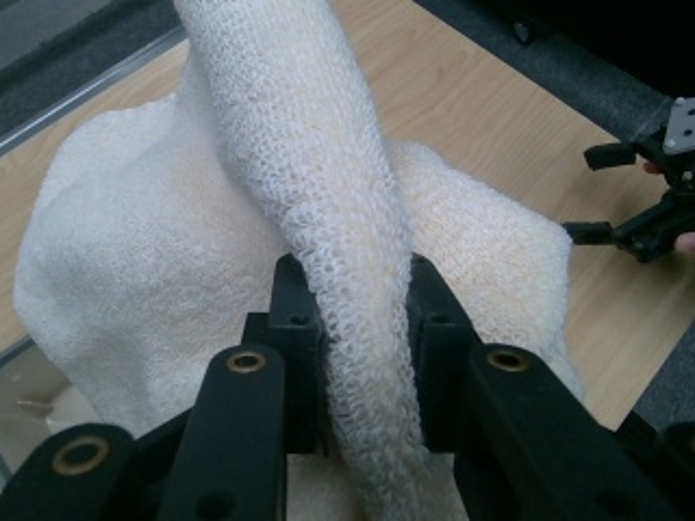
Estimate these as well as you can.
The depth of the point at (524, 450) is 2.2 in.
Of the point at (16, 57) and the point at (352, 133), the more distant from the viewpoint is the point at (16, 57).
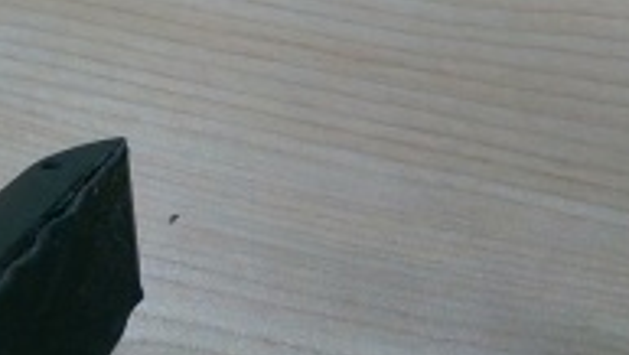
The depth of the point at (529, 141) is 5.7 in.
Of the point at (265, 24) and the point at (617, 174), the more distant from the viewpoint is the point at (265, 24).
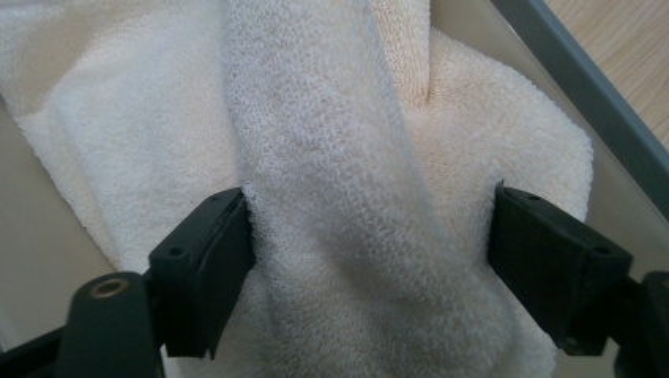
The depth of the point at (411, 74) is 4.3 in.
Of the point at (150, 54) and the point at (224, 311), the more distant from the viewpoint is the point at (150, 54).
